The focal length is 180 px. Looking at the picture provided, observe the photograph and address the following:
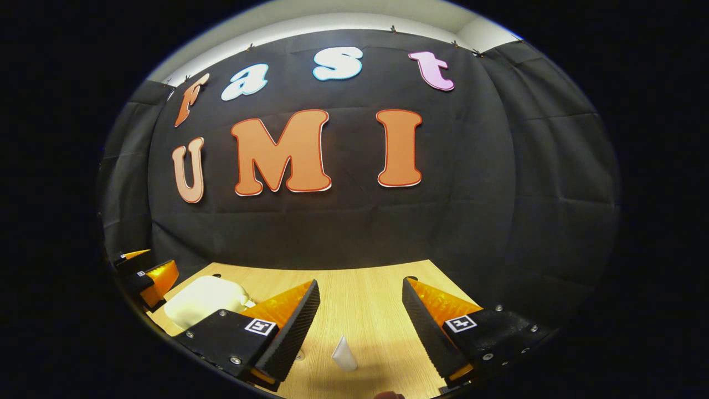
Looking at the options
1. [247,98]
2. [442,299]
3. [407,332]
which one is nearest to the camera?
[442,299]

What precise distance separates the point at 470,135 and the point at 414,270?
2.122 ft

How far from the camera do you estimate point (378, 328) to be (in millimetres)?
346

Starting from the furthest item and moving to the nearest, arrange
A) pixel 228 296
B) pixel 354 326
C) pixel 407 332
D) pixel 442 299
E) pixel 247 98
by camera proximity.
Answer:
1. pixel 247 98
2. pixel 354 326
3. pixel 407 332
4. pixel 228 296
5. pixel 442 299

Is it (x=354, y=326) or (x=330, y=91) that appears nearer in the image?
(x=354, y=326)

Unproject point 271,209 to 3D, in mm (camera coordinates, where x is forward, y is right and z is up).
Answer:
(576, -296, -18)

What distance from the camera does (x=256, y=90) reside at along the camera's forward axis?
437 mm

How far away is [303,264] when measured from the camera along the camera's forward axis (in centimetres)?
65.9

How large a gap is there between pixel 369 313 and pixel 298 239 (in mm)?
384

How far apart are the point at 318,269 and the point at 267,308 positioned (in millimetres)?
630

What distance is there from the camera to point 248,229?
1.951 ft

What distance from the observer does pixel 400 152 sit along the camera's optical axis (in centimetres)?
55.4

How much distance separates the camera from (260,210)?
1.882 ft

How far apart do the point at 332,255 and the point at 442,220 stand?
18.18 inches

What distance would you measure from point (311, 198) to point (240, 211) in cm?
29.1

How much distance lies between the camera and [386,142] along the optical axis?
53.9 centimetres

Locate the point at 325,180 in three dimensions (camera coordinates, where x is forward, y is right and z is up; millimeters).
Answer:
(558, -94, 88)

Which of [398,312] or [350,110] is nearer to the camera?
[398,312]

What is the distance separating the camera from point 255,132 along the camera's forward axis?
48.5cm

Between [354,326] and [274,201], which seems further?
[274,201]

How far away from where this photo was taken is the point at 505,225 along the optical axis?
0.511 m

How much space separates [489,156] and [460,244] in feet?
1.403

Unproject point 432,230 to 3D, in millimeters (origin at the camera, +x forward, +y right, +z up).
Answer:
(655, 310, -114)
